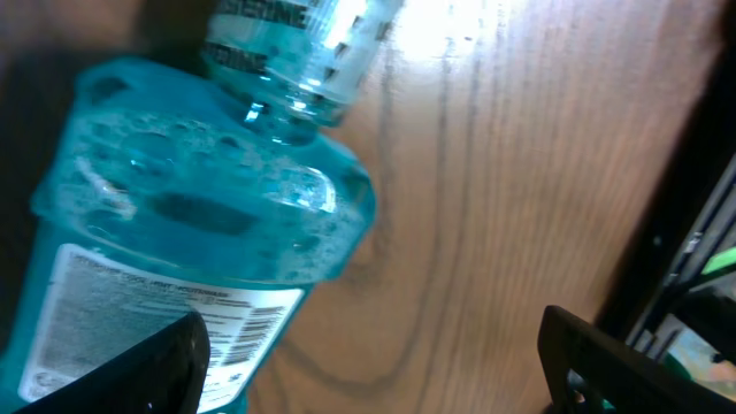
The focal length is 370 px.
From the lens, the surface at (x=139, y=71) is about 7.5 centimetres away.
From where the picture was taken, the surface at (x=605, y=127) is about 15.2 centimetres away.
From the look of it, the surface at (x=362, y=252) is 15.1 centimetres from the camera.
Relative to the camera, the surface at (x=702, y=73) sits at a depth of 15.1 centimetres.
Seen from the camera, of the surface at (x=192, y=208) and the surface at (x=227, y=353) the further one is the surface at (x=227, y=353).
